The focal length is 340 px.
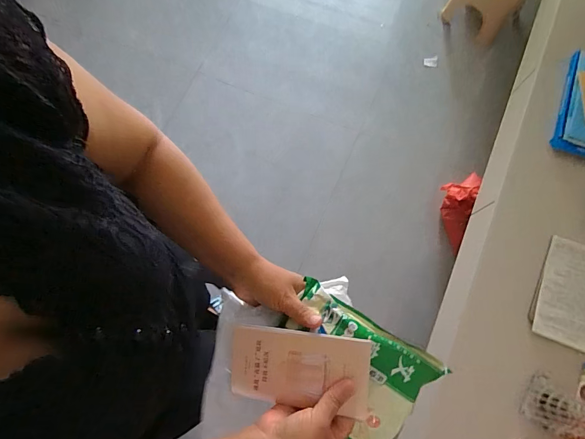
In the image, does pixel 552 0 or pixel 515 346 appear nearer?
pixel 515 346

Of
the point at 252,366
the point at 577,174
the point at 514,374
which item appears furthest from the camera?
the point at 577,174

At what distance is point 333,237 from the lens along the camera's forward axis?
1.587 meters

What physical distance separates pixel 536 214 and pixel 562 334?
13.28 inches

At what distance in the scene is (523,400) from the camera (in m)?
0.815

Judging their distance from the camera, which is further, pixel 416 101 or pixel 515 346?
pixel 416 101

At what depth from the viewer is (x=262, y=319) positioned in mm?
431

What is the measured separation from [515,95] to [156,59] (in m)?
1.621

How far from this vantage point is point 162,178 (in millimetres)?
385

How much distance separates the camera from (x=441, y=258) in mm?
1387

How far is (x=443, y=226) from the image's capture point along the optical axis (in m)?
1.365

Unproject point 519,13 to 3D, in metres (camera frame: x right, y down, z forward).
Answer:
(0.999, -0.905, 1.497)

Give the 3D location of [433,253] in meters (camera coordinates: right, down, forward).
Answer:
(0.590, 0.143, 1.427)

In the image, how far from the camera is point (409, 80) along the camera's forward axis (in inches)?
66.36

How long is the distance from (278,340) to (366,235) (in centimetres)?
122.3

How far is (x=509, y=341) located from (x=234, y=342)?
0.816 meters

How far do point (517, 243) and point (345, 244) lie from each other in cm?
71.5

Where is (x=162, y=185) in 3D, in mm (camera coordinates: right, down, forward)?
(-148, -39, 387)

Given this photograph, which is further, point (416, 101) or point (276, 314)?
point (416, 101)

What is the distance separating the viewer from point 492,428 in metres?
0.850

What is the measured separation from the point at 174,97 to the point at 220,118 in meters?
0.256

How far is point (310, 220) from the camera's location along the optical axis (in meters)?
1.614

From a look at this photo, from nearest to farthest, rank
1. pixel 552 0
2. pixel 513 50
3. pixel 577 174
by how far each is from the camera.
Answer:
1. pixel 577 174
2. pixel 552 0
3. pixel 513 50
